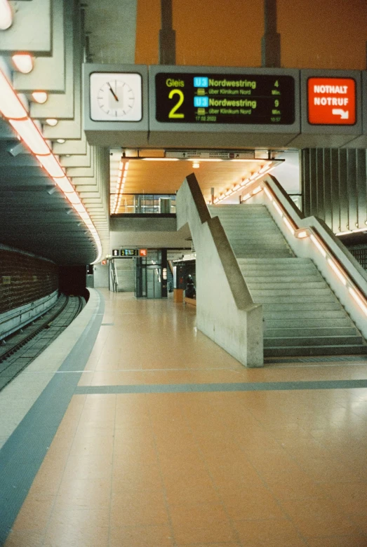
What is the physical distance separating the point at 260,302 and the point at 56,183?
14.8 feet

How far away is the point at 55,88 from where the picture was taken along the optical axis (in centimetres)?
441

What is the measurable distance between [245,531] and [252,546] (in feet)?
0.50

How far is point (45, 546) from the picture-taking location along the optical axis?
2592 mm

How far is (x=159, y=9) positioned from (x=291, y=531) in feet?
21.7

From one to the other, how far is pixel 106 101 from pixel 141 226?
14.6 metres

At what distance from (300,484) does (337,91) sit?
3.87 meters

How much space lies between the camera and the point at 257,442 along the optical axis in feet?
13.7

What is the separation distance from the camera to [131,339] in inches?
409

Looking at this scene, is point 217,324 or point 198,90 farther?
point 217,324

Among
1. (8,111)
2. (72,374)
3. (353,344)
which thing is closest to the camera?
(8,111)

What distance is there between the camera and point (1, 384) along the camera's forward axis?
11125 mm

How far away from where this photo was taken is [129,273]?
3872cm

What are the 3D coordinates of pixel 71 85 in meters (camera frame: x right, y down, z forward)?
(-1.28, -2.16, 5.45)

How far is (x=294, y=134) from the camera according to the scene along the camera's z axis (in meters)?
4.98

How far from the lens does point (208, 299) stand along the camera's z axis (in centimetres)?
1023

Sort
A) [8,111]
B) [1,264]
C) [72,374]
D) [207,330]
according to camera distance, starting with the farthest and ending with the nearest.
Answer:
[1,264] > [207,330] > [72,374] > [8,111]

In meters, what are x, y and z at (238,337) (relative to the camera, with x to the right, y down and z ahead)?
(0.87, 1.02, 7.57)

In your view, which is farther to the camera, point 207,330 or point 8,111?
point 207,330

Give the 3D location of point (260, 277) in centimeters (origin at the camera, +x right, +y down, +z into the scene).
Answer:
(168, 8, 1032)

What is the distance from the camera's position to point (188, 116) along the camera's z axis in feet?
15.6

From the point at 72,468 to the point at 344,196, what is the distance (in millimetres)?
10788

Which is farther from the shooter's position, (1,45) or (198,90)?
(198,90)
